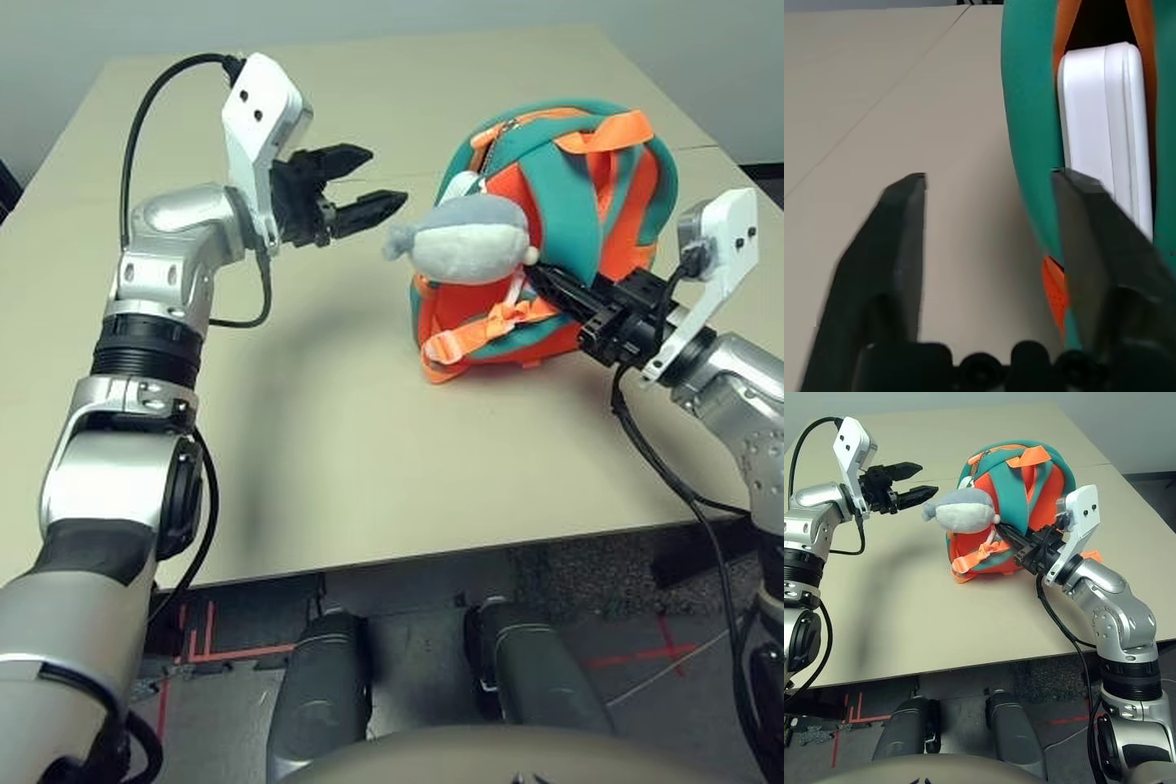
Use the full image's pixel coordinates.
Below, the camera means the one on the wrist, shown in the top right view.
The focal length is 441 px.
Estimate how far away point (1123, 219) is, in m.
0.097
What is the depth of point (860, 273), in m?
0.081
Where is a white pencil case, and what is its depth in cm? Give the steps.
Pixel: (1108, 139)
Opposite edges: (1063, 146), (1147, 139)
Span in the image = √((1147 - 1063)² + (146 - 139)²) = 84 px
Actual span ≈ 3.0 cm
Depth = focal length × actual span / span in the image = 441 × 3.0 / 84 = 15.8 cm
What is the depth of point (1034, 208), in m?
0.184
